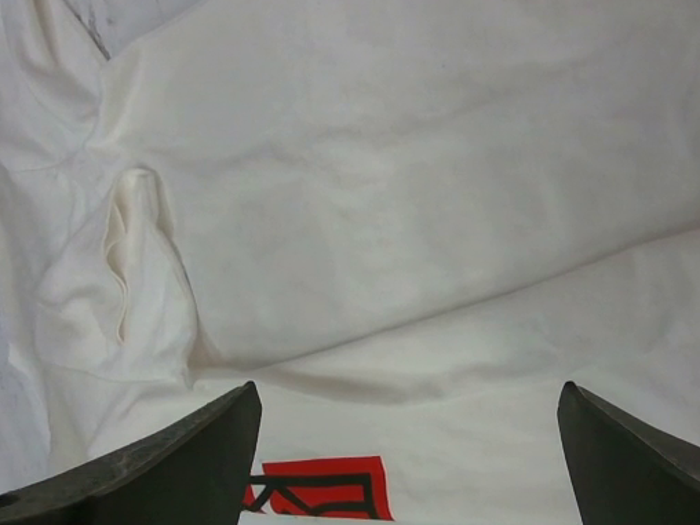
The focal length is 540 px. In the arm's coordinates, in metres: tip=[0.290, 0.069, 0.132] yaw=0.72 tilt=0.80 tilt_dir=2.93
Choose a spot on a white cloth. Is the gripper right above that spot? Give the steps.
White cloth: pixel (408, 212)
Where the gripper would land: (545, 314)
Error right in the picture ≈ -0.072 m
Error up in the picture ≈ 0.045 m
Picture right, in the arm's axes = (cos(yaw), sin(yaw)) = (cos(0.72), sin(0.72)) = (0.752, 0.659)
Picture up, in the arm's axes = (-sin(yaw), cos(yaw)) = (-0.659, 0.752)
Move = error right × picture right + error up × picture up = -0.072 × (0.752, 0.659) + 0.045 × (-0.659, 0.752) = (-0.084, -0.014) m
Target = tip + move = (0.290, 0.069) + (-0.084, -0.014) = (0.206, 0.055) m
Distance to move = √((-0.084)² + (-0.014)²) = 0.085 m
Lined up (within 0.02 m)? 0.085 ≥ 0.02, so no
